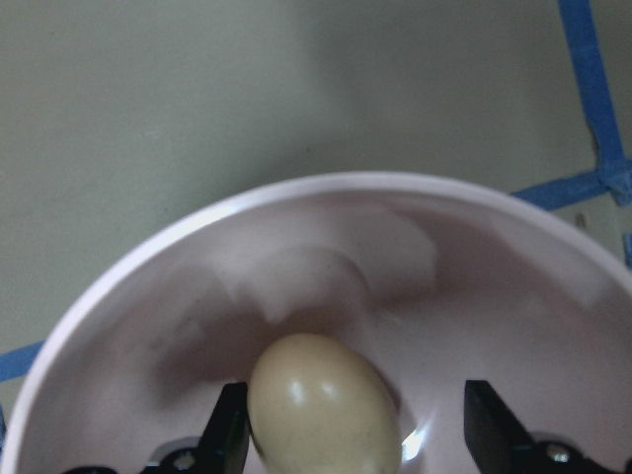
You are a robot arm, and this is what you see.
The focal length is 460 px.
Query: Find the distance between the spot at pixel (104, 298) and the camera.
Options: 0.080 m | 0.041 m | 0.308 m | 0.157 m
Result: 0.157 m
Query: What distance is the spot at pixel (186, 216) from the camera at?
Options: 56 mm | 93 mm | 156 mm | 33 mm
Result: 156 mm
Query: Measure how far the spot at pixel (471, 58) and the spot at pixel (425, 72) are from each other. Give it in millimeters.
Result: 16 mm.
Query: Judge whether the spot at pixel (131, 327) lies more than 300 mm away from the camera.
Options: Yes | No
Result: No
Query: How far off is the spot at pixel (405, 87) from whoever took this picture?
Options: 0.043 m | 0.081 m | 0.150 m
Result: 0.150 m
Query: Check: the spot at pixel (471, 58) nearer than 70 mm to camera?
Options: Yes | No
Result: No
